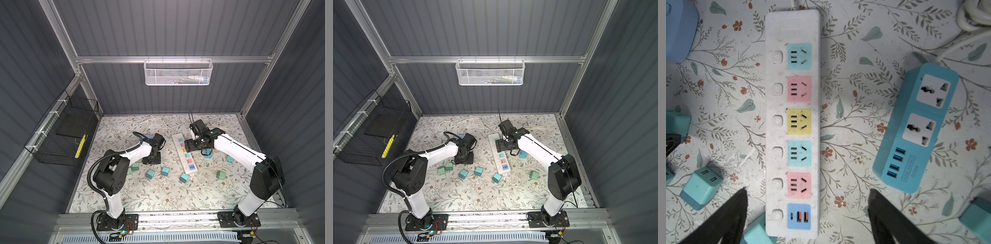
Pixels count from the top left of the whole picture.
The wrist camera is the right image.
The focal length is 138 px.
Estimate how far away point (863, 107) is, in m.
0.213
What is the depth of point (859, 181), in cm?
21.6
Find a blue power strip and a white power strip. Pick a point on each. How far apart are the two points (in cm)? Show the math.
Blue power strip: pixel (916, 130), depth: about 18.3 cm
White power strip: pixel (793, 30), depth: about 19.1 cm
Difference in the image plane: about 21.0 cm
Depth difference = 19.1 - 18.3 = 0.8 cm
Distance = sqrt(difference in the image plane^2 + depth difference^2) = sqrt(21.0^2 + 0.8^2) = 21.0 cm
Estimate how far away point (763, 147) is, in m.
0.229
